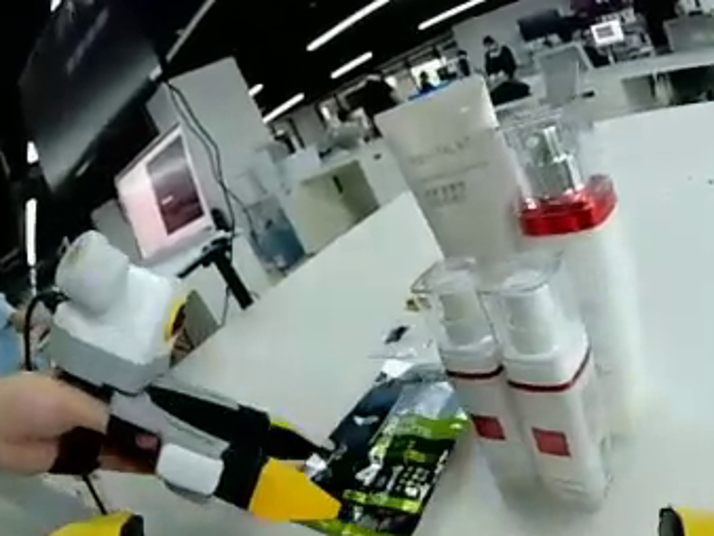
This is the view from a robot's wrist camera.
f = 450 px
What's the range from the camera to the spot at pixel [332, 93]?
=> 545.9 cm
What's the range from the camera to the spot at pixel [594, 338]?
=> 17.1 cm
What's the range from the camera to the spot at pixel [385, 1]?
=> 456.8 cm
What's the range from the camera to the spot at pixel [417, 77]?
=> 537.8 cm
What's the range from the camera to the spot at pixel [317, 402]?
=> 37.8 cm
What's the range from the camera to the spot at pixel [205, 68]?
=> 440.5 cm
